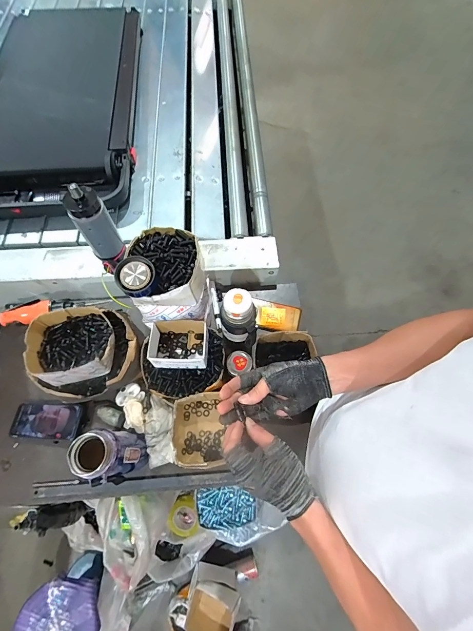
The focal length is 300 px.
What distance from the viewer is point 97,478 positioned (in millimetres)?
481

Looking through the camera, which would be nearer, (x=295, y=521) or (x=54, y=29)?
(x=295, y=521)

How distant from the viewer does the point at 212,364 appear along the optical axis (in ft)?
2.195

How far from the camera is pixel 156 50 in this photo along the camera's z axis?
4.071 ft

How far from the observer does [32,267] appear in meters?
0.787

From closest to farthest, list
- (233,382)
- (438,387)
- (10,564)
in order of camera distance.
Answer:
(438,387), (233,382), (10,564)

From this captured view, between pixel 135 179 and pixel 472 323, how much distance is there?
930 millimetres

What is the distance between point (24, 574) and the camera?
3.699 feet

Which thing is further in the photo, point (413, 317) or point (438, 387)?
point (413, 317)

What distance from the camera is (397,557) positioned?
270mm

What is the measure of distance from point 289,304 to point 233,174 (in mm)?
464

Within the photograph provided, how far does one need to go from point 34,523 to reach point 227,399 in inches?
21.28

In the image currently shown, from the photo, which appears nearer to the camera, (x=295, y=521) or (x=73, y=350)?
(x=295, y=521)

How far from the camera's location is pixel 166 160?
947 mm

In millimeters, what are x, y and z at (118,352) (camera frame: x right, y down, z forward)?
(-280, 88, 706)

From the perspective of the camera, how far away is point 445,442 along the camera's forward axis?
0.864 feet

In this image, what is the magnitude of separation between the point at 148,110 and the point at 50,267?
2.234 feet

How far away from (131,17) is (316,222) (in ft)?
4.010

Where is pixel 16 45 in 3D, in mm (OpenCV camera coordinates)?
(-849, -1038, 1143)

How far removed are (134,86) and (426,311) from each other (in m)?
1.646

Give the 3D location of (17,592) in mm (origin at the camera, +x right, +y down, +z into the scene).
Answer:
(-854, 1077, 1155)

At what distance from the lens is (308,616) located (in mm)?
1043

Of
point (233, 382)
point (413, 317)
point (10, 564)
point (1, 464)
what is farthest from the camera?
point (413, 317)
